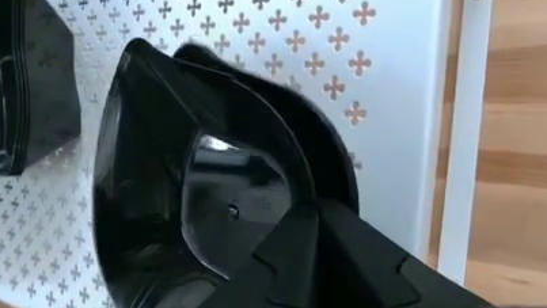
Not the pixel distance, the real one: how far is the surface at (72,113) from the surface at (406,156)?
[A] 15.0cm [B] 7.8cm
A
For this image, determine the depth of the surface at (251,213).
[A] 8.2cm [B] 12.8cm
B
State how much farther from the camera the surface at (494,225) is than the surface at (72,113).
[A] 3.7cm [B] 2.5cm [C] 1.6cm [D] 1.1cm
A
The surface at (308,64) — depth?
[A] 14.7cm [B] 9.4cm
A
Between the surface at (406,156) and the surface at (430,284), which is further from where the shot was taken?
[A] the surface at (430,284) [B] the surface at (406,156)
B
